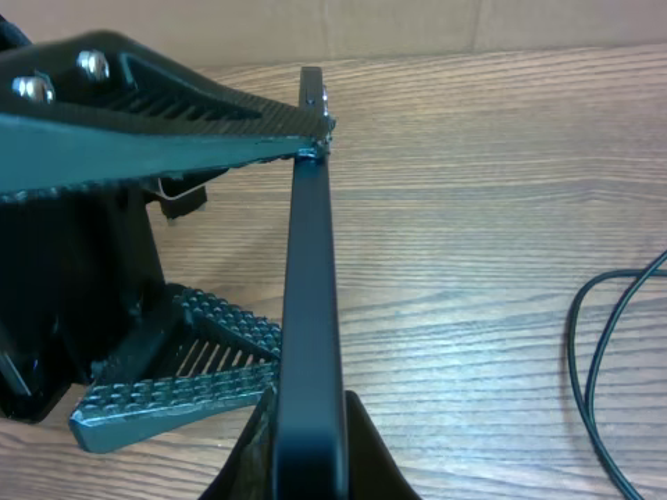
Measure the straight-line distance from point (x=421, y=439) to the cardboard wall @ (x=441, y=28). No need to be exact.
The real-world distance between point (x=421, y=439) and the cardboard wall @ (x=441, y=28) is approximately 14 inches.
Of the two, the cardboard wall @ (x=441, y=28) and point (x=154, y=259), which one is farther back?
Looking at the cardboard wall @ (x=441, y=28) and point (x=154, y=259), the one further back is the cardboard wall @ (x=441, y=28).
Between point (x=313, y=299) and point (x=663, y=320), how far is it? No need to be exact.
Taking depth into account, point (x=663, y=320) and point (x=313, y=299) are 14 inches apart.
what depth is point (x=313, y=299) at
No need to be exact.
The distance between the lens and point (x=313, y=299) is 3 inches.
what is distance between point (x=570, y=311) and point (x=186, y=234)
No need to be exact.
The straight-line distance between point (x=570, y=311) and point (x=186, y=234) is 13 inches.
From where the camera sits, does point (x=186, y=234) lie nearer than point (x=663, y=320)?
No.
